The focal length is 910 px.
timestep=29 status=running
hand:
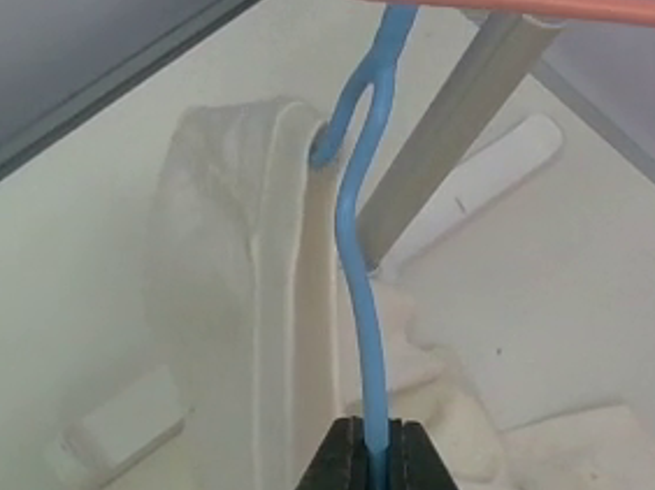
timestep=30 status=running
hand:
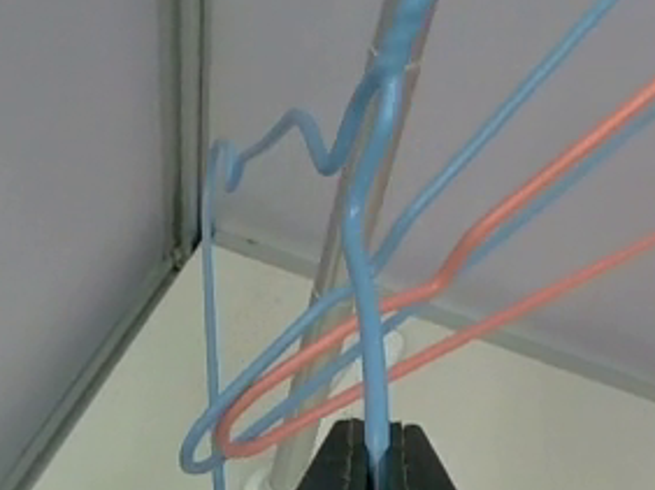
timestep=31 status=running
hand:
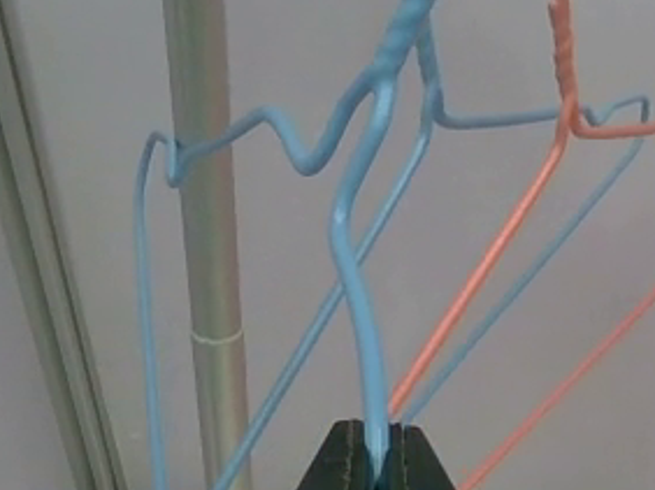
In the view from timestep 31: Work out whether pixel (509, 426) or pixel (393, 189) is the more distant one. pixel (509, 426)
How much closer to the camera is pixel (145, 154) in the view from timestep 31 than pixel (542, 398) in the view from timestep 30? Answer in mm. 138 millimeters
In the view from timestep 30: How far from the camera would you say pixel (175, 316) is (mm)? about 779 millimeters
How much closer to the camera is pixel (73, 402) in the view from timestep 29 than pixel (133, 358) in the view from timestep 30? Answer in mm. 280 millimeters
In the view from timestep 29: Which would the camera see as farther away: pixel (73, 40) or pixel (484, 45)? pixel (73, 40)
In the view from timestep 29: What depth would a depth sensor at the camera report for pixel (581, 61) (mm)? about 638 millimeters
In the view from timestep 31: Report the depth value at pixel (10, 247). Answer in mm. about 653 millimeters
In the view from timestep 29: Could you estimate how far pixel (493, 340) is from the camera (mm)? about 534 millimeters
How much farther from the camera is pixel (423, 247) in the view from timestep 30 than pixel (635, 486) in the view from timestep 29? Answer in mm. 276 millimeters
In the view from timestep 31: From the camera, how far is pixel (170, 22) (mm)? about 305 millimeters
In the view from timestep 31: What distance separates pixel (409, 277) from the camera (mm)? about 647 millimeters
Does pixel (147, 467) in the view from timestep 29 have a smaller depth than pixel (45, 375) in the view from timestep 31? yes
